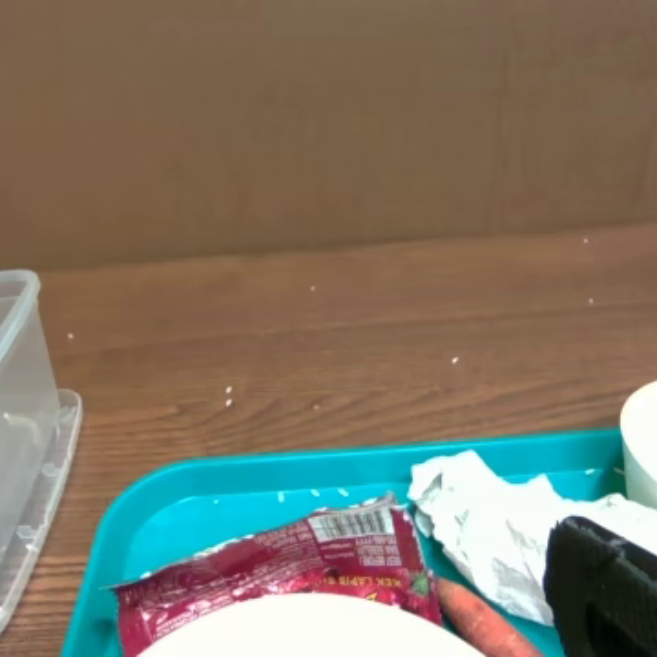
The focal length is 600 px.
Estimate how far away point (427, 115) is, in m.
0.54
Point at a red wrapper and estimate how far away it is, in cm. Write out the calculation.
Location: (283, 559)
Opposite edges: (115, 593), (422, 560)
Size in pixels = √((422 − 115)² + (593 − 560)²) = 309 px
Physical size ≈ 13.0 cm
Depth = focal length × physical size / size in pixels = 600 × 13.0 / 309 = 25.2 cm
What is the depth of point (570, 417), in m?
0.36
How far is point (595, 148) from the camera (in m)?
0.56
